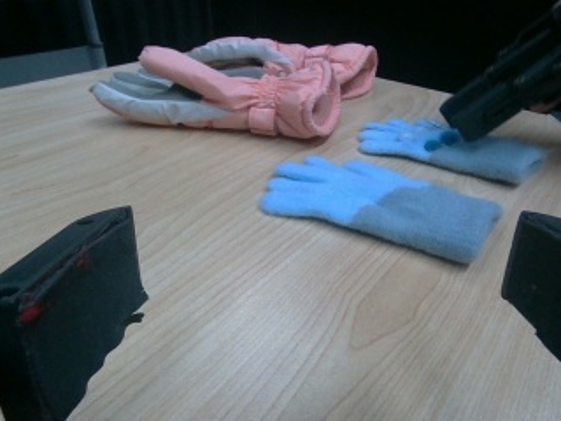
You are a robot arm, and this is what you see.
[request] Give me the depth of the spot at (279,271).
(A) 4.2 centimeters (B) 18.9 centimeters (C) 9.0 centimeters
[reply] B
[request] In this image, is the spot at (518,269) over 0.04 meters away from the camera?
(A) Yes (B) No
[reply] A
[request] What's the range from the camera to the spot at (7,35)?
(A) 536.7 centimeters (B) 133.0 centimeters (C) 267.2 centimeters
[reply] B
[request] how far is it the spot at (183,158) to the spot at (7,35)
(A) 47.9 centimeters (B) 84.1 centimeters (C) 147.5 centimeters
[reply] C
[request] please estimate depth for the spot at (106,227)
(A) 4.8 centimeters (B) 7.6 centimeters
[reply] B
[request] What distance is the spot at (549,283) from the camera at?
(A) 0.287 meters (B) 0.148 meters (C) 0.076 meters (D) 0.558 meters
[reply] C
